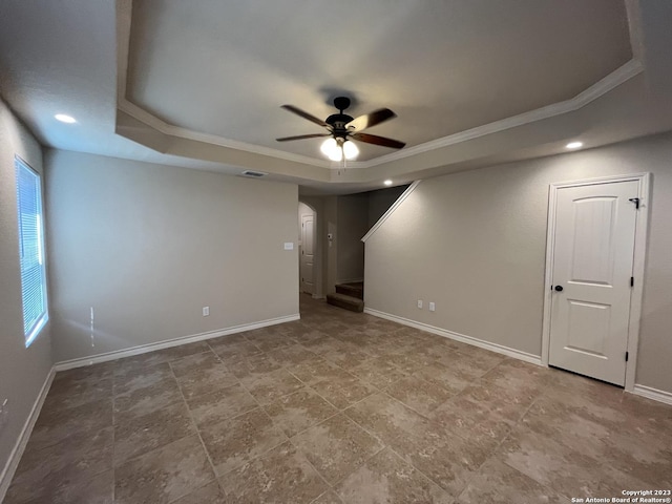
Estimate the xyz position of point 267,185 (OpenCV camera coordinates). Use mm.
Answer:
(-1113, -1079, 4414)

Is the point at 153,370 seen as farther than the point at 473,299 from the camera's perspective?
No

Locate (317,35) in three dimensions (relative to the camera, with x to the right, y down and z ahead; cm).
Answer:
(-11, -133, 167)

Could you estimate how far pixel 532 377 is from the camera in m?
2.92

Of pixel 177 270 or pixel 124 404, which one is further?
pixel 177 270

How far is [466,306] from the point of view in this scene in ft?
12.7

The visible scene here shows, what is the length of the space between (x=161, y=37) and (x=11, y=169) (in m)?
1.47

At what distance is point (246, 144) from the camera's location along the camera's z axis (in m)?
3.57

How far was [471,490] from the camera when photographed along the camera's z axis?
1.61m

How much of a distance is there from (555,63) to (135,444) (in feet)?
13.2

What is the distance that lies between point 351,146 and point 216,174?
7.64 feet

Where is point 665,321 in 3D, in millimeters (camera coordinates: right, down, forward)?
(2985, 633, 2475)

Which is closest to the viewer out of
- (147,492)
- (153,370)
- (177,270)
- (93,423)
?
(147,492)

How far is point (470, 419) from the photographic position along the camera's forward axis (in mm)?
2236

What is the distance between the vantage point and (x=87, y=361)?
3137 millimetres

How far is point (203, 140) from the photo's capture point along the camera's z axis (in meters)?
3.29

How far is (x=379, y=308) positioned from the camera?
5.12 m

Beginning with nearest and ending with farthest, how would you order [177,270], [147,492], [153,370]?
1. [147,492]
2. [153,370]
3. [177,270]

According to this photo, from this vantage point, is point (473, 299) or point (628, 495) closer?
point (628, 495)

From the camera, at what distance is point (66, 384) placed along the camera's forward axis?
2.72 meters

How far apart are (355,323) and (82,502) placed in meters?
3.61

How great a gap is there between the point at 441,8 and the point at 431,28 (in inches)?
5.7

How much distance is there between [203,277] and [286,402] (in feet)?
7.52
